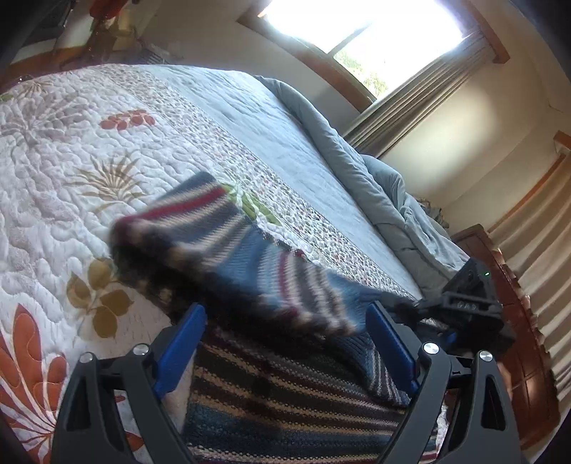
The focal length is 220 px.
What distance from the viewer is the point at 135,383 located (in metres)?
0.048

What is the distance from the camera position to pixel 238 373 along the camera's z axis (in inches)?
5.96

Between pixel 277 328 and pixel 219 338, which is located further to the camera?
pixel 277 328

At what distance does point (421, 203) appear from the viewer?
177.4 cm

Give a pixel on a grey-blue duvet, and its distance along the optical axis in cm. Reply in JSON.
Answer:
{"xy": [338, 142], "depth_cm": 95.0}

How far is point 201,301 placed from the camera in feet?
0.536

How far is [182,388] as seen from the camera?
0.117 metres

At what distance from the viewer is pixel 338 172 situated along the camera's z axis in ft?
2.937

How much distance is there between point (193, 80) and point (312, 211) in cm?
55.2

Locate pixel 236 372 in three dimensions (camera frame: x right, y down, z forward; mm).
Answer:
(-39, 103, 150)

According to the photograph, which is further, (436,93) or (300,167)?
(436,93)

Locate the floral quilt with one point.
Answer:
(71, 160)

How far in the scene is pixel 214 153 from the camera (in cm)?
34.5

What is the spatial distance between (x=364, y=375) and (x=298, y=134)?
917 mm

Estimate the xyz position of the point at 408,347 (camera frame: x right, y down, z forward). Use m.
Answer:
(0.051, 0.043, 0.073)

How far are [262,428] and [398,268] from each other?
0.763 metres

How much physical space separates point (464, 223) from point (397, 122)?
1111 millimetres

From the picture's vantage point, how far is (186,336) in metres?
0.086

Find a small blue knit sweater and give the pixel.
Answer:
(250, 271)
